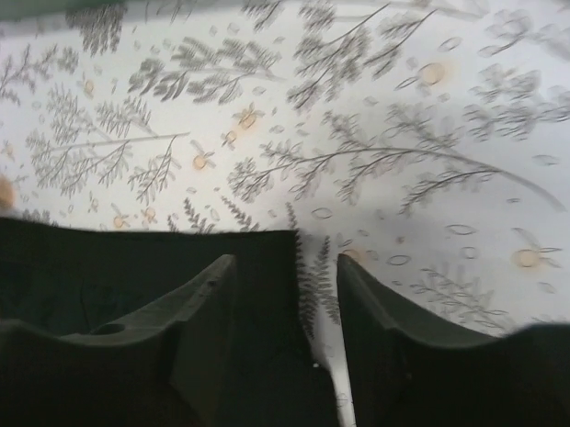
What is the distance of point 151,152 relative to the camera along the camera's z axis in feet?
0.775

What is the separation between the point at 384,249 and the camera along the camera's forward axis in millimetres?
178

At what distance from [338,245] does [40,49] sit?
0.264 metres

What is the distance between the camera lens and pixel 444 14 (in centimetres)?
15.1

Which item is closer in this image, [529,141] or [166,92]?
[529,141]

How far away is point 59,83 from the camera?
10.45 inches

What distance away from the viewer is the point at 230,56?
0.653 feet

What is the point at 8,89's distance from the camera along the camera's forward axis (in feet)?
0.964

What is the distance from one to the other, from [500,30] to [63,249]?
31.9 centimetres

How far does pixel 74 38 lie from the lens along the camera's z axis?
25.1cm

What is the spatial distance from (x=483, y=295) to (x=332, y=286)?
2.84 inches

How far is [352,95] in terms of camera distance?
173 mm

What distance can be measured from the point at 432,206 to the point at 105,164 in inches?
8.60

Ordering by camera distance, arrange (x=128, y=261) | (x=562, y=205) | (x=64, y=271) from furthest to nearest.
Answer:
(x=64, y=271), (x=128, y=261), (x=562, y=205)

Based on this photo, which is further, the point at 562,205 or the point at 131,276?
the point at 131,276

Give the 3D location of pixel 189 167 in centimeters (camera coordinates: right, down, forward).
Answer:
(-5.9, -2.8, 22.4)

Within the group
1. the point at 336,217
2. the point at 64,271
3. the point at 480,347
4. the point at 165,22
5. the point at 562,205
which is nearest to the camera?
the point at 480,347

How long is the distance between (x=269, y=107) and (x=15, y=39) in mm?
232

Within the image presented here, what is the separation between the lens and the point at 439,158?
6.31 inches

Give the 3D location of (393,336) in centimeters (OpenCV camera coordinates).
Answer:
(2.2, 2.5, 7.3)

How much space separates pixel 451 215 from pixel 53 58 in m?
0.288

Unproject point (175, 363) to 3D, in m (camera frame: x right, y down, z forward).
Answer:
(-0.023, 0.032, 0.076)
